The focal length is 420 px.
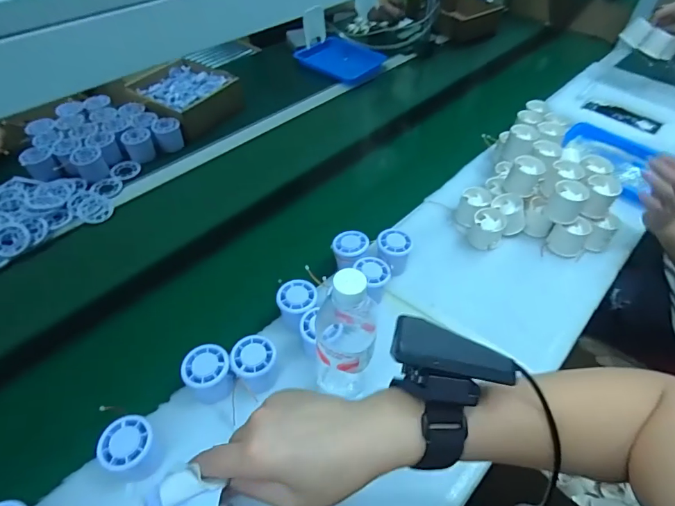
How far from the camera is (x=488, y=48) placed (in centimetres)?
140.6

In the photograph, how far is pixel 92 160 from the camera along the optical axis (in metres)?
0.815

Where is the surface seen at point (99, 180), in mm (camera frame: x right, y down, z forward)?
(-481, -147, 839)

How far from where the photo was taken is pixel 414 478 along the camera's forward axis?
467mm

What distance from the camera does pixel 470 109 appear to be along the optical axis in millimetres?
1458

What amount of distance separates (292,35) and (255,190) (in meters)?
0.520

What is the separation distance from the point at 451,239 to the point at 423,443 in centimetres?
54.1

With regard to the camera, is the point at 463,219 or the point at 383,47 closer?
the point at 463,219

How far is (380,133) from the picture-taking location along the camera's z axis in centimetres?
135.0

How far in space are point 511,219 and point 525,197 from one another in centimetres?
4.4

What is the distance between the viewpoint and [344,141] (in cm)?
125.8

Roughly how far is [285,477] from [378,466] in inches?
2.05

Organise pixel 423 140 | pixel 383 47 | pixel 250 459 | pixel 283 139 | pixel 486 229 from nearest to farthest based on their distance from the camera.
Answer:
pixel 250 459 → pixel 486 229 → pixel 283 139 → pixel 383 47 → pixel 423 140

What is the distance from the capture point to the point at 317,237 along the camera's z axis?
3.512 ft

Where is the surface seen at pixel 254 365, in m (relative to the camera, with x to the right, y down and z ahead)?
(-0.103, 0.139, 0.513)

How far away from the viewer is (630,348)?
921 millimetres

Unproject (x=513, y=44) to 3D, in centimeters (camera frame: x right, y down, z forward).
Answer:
(59.8, -70.6, 141.0)

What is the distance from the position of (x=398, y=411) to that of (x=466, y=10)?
1.530 metres

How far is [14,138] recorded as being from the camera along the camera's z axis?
865mm

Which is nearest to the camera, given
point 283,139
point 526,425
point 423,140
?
point 526,425

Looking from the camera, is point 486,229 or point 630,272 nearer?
point 486,229

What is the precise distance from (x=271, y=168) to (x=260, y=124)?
115 millimetres

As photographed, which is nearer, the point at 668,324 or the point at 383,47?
the point at 668,324
